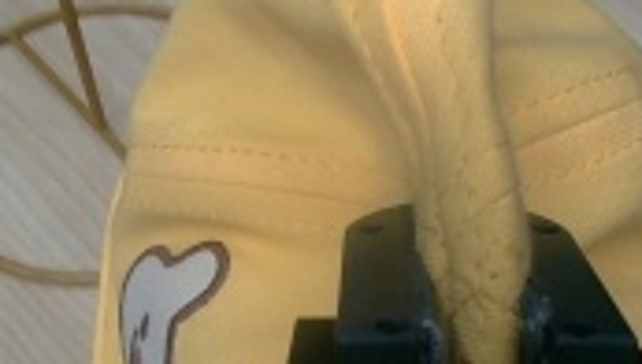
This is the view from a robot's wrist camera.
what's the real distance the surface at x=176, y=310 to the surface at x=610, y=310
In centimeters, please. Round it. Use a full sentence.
The segment joining the surface at x=176, y=310 and the surface at x=610, y=310 has a length of 8 centimeters.
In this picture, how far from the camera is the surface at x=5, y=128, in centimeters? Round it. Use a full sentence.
The z-distance from the camera to the surface at x=5, y=128 is 38 centimeters.
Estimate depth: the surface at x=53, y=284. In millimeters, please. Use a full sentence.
The surface at x=53, y=284 sits 339 millimeters from the camera.
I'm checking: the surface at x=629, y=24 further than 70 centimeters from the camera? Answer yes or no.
No
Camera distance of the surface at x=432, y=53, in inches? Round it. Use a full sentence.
From where the picture was taken, the surface at x=432, y=53 is about 4 inches away.
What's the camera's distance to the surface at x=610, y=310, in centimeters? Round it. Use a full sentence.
The distance between the lens and the surface at x=610, y=310 is 8 centimeters.
